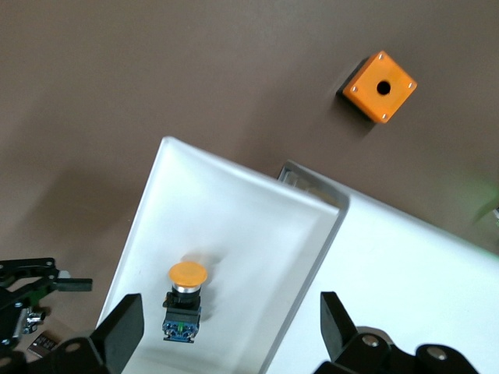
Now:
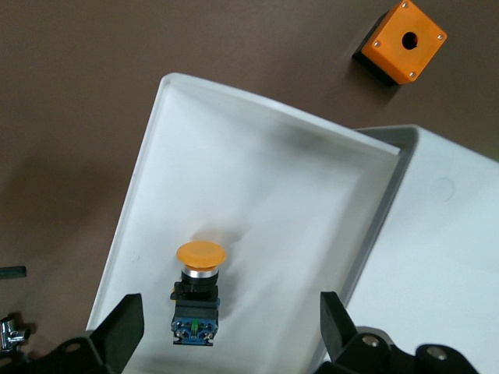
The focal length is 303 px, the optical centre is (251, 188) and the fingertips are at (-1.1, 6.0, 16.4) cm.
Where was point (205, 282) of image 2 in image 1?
[189, 296]
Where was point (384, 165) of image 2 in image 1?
[329, 219]
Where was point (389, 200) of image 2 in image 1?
[325, 250]
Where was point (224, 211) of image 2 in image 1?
[207, 240]
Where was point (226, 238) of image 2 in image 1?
[209, 260]
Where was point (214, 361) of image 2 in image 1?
[194, 353]
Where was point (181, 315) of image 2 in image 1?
[170, 319]
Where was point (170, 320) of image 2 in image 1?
[162, 322]
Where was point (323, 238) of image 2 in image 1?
[284, 264]
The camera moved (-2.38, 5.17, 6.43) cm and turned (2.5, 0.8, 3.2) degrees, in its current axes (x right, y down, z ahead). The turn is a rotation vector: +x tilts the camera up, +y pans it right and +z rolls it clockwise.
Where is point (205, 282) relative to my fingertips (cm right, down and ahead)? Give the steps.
Match in image 1: (189, 296)
Lens distortion: small
Without the rotation = (189, 296) rotated by (-2.5, -0.8, -3.2) degrees = (190, 315)
Parallax in y = 315 - 282 = 33 px
Pixels from centre = 315 - 188 = 127 px
Depth = (focal length * move down - pixels from centre * move ahead) / parallax = (303 * 5.17 - 127 * 6.43) / 33 = (1566.51 - 816.61) / 33 = 749.9 / 33 = 22.7 cm
Right of the camera = (x - centre x) * depth / focal length = (205 - 251) * 22.7 / 303 = -3.4 cm
Down from the camera = (y - centre y) * depth / focal length = (282 - 188) * 22.7 / 303 = 7.0 cm
From the fingertips = (right, down, depth) - fingertips = (-3.4, 7.0, 22.7) - (-1.1, 6.0, 16.4) = (-2.3, 1.0, 6.3) cm
Would closing now pinch that exact spot? no
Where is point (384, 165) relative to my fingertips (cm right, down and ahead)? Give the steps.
Match in image 1: (329, 219)
Lens distortion: small
Without the rotation = (329, 219) rotated by (-2.5, -0.8, -3.2) degrees = (327, 228)
Parallax in y = 228 - 165 = 63 px
Pixels from centre = 228 - 188 = 40 px
Depth = (focal length * move down - pixels from centre * move ahead) / parallax = (303 * 5.17 - 40 * 6.43) / 63 = (1566.51 - 257.2) / 63 = 1309.31 / 63 = 20.8 cm
Right of the camera = (x - centre x) * depth / focal length = (384 - 251) * 20.8 / 303 = 9.1 cm
Down from the camera = (y - centre y) * depth / focal length = (165 - 188) * 20.8 / 303 = -1.6 cm
From the fingertips = (right, down, depth) - fingertips = (9.1, -1.6, 20.8) - (-1.1, 6.0, 16.4) = (10.2, -7.6, 4.4) cm
Would closing now pinch that exact spot? no
